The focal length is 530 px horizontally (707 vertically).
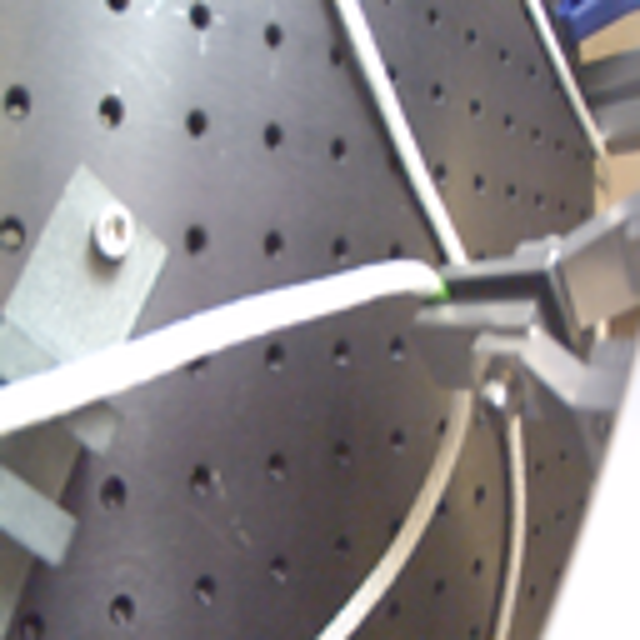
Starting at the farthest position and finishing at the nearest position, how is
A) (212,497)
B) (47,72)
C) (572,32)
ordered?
(572,32) → (212,497) → (47,72)

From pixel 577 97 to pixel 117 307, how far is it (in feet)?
0.834

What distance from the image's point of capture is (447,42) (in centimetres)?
19.7

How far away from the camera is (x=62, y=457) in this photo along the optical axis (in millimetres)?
113

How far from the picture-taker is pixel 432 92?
0.656 ft

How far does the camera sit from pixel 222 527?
0.140 meters

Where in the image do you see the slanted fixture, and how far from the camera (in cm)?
(77, 262), 11.4 cm

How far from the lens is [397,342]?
184mm

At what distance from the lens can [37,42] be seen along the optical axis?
0.108 meters

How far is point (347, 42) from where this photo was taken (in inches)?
6.59

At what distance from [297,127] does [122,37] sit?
0.184 feet

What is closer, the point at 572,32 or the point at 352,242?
the point at 352,242

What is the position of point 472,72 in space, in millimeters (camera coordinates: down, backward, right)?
(-80, -207, 62)

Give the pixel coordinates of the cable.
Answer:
(277, 312)

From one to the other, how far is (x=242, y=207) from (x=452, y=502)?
12.0 centimetres

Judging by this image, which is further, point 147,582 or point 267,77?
point 267,77

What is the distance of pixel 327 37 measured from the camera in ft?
0.530

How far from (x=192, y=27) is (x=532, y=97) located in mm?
174

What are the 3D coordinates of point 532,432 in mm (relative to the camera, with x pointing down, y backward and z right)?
(39, -235, 98)
